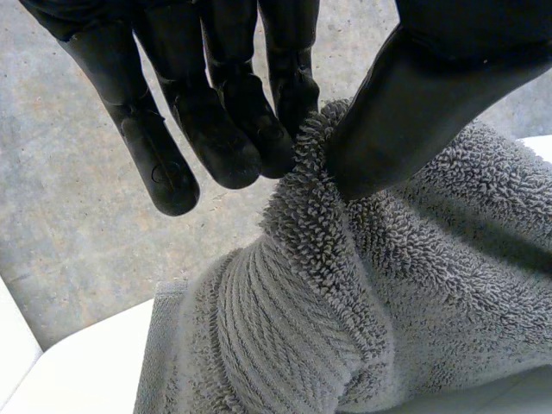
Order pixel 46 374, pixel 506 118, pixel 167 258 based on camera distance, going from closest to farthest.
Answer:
pixel 46 374 < pixel 167 258 < pixel 506 118

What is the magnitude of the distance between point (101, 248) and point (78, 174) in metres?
0.144

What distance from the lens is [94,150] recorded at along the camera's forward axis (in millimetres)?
621

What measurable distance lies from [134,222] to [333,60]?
54.1cm

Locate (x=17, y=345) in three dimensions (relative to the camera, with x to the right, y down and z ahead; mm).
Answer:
(-426, 223, 551)

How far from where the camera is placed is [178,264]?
0.686m

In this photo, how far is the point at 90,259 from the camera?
636mm

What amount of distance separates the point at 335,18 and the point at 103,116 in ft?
1.717

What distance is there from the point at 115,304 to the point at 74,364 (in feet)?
0.509

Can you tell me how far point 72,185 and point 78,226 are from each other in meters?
0.077

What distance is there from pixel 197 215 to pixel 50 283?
11.54 inches

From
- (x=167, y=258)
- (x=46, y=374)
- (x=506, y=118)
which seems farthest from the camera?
(x=506, y=118)

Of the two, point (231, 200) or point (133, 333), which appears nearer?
point (133, 333)

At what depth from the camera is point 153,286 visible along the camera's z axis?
2.215 feet

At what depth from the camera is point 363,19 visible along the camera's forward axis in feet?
2.474

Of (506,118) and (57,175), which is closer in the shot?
(57,175)

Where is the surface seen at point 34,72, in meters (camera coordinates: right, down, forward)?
(-0.419, -0.239, 0.582)

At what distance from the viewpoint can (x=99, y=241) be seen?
63.9cm

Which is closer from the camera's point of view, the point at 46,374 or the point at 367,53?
the point at 46,374

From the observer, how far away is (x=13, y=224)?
594 millimetres

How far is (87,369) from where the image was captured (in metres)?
0.478

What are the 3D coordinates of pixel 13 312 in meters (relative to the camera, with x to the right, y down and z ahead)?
(-0.453, 0.177, 0.576)

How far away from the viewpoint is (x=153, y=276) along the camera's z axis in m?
0.674
